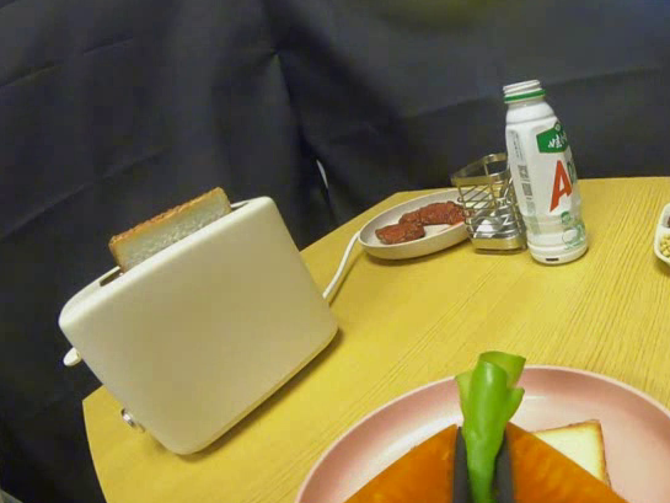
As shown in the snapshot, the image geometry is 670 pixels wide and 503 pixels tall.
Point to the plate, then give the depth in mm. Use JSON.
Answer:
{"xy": [664, 450], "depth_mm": 51}

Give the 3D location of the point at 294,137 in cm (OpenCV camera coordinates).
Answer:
(-5.4, -14.6, 44.6)

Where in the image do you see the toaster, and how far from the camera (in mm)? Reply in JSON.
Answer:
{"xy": [202, 326], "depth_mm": 133}

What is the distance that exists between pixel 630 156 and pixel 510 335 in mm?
199

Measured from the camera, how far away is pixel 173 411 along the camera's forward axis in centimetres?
12.8

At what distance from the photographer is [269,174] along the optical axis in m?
0.436

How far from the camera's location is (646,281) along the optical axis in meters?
0.113

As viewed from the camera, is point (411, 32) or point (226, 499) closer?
point (226, 499)

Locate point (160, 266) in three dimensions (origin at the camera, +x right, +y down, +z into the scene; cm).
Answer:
(-5.9, 0.5, 12.5)

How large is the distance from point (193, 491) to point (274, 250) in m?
0.108

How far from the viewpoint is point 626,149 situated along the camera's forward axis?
21.6 cm

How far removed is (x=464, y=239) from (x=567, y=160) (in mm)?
81

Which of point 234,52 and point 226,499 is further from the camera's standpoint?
point 234,52

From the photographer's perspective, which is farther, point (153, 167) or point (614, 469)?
point (153, 167)

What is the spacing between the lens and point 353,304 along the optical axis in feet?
0.640

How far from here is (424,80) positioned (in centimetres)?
31.1

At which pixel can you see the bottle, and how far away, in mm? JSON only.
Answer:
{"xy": [546, 174], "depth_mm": 135}

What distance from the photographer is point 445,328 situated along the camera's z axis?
0.146 metres

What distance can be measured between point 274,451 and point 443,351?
0.073 meters

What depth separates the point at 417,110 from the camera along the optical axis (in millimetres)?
330
